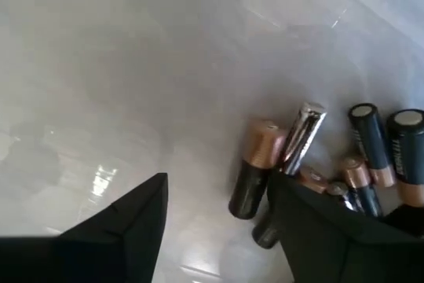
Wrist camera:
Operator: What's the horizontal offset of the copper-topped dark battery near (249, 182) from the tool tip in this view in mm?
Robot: 13 millimeters to the right
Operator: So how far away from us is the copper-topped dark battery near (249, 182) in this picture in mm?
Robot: 113 millimeters
